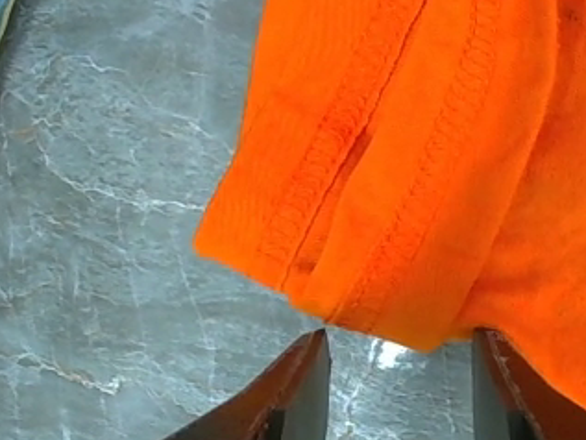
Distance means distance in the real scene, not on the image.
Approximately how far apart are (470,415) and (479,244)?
0.048 meters

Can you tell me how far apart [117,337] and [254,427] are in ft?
0.391

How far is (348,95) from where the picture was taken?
147mm

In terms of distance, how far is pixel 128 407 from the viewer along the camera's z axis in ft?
0.683

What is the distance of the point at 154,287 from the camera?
19.6cm

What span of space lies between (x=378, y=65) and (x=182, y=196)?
6.7 cm

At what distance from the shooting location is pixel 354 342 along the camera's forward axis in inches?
6.87

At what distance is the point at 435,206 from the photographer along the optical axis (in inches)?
5.51

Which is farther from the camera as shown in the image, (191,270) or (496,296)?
(191,270)

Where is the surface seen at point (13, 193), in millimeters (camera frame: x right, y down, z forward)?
(-74, -7, 209)

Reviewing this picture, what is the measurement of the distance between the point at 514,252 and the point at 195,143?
0.082m

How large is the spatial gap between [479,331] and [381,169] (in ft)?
0.123

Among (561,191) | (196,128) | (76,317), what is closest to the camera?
(561,191)

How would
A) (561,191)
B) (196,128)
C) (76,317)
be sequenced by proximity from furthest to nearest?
(76,317)
(196,128)
(561,191)

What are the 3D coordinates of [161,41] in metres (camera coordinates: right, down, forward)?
(-0.030, -0.042, 0.181)

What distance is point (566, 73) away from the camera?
0.435ft

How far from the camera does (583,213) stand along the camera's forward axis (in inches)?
5.41

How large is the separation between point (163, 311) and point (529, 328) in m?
0.096

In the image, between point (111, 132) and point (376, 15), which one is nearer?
point (376, 15)

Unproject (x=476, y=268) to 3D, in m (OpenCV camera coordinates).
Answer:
(0.037, 0.010, 0.144)

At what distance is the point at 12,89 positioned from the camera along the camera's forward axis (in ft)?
0.664

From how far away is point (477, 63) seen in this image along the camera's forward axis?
131 mm
